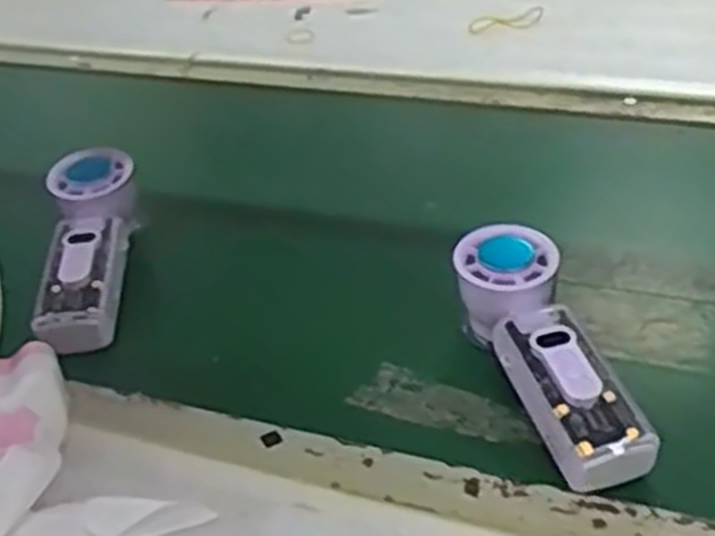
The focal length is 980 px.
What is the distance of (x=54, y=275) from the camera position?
2.059ft

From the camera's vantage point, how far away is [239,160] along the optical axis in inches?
39.07

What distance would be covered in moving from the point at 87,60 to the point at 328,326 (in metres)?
0.54

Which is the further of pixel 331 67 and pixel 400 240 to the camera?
pixel 331 67

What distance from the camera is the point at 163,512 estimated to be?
47.0 cm

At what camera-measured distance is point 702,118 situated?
2.638 ft

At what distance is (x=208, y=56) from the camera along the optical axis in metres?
0.97

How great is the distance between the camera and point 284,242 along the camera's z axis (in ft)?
2.24

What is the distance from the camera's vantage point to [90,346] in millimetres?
600

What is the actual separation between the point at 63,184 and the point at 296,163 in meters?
0.33

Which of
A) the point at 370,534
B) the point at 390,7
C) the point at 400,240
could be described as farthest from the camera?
the point at 390,7

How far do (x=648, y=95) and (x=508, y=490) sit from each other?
0.47 meters

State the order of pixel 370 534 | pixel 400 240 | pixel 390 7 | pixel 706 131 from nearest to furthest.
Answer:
pixel 370 534
pixel 400 240
pixel 706 131
pixel 390 7

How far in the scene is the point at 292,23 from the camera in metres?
1.04

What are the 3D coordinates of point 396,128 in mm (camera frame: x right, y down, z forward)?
(36, -127, 893)

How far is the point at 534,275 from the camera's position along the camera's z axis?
0.55m

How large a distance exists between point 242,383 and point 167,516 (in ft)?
0.60

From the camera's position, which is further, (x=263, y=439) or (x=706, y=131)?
(x=706, y=131)

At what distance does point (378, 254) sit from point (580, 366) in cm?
21.0

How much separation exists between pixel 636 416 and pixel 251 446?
0.656ft

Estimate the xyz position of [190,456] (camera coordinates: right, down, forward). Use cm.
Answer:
(-8.8, 10.0, 51.8)

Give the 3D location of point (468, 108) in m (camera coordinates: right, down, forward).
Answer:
(0.099, -0.142, 0.870)

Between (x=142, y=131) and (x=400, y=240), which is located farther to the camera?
(x=142, y=131)
